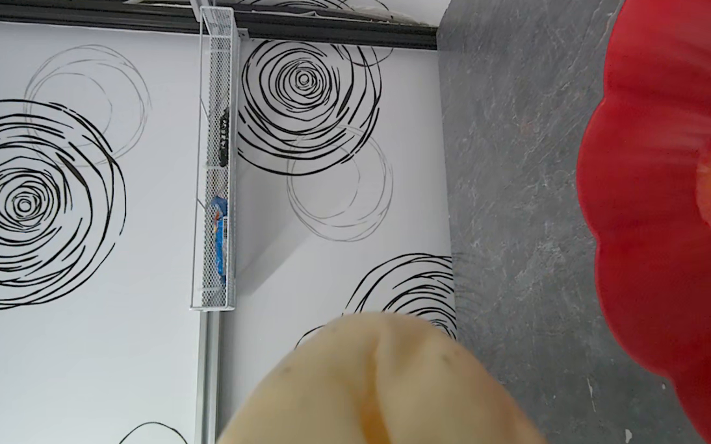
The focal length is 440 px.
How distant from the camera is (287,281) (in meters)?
0.749

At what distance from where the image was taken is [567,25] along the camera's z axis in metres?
0.391

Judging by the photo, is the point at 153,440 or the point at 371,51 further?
the point at 371,51

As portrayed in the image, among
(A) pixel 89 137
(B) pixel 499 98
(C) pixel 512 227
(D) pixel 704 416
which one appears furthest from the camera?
(A) pixel 89 137

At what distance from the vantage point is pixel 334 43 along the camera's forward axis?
2.772 ft

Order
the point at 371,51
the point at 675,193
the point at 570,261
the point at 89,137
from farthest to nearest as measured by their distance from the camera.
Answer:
1. the point at 371,51
2. the point at 89,137
3. the point at 570,261
4. the point at 675,193

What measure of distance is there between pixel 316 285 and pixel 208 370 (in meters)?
0.205

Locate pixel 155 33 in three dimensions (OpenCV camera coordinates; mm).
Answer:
(-355, -317, 807)

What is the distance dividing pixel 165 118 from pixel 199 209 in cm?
20.5

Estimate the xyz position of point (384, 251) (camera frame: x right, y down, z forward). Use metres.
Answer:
(0.053, 0.049, 0.774)

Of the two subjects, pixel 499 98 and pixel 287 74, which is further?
pixel 287 74

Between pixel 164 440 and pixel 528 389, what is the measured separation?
21.26 inches

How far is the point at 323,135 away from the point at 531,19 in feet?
1.418

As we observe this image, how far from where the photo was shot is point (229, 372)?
0.711m

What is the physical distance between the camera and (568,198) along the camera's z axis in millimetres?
388

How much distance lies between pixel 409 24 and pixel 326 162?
12.20 inches

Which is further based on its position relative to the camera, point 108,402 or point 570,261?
point 108,402

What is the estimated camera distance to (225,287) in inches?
25.70

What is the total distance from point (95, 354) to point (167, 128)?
0.357 meters

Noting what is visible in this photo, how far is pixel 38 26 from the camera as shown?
0.785 meters

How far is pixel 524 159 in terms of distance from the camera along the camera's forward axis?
0.474m

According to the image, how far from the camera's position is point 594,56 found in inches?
13.95

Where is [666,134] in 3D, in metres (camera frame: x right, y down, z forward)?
(0.192, -0.051, 0.256)
